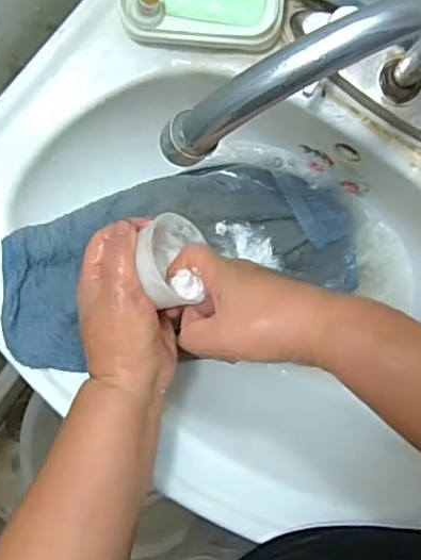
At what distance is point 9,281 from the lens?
46.0 cm

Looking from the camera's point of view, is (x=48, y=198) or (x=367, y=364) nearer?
(x=367, y=364)

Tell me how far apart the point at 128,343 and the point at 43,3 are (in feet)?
0.900

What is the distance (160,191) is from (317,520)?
283mm

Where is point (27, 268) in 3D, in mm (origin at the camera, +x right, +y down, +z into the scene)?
(-138, -10, 464)

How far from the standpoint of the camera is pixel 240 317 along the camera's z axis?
0.365m

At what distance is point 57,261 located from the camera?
482mm

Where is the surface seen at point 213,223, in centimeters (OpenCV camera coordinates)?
(0.3, -5.1, 52.0)

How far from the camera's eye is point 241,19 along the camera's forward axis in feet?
1.393

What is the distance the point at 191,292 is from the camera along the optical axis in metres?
0.403

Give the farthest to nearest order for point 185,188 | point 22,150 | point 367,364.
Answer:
point 185,188, point 22,150, point 367,364

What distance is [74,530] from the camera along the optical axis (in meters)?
0.338

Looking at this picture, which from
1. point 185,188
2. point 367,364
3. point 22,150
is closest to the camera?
point 367,364

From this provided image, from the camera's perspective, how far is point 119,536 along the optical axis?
13.96 inches

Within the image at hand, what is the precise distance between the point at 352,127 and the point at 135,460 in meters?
0.277

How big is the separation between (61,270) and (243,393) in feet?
0.586

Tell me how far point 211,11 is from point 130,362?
10.09 inches

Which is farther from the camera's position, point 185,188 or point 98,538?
point 185,188

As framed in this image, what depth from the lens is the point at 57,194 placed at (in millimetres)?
496

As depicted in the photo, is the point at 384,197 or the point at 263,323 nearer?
the point at 263,323

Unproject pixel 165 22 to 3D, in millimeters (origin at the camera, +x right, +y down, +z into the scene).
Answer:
(-33, -189, 427)

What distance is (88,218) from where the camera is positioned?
499 millimetres

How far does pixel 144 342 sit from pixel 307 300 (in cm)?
10.6
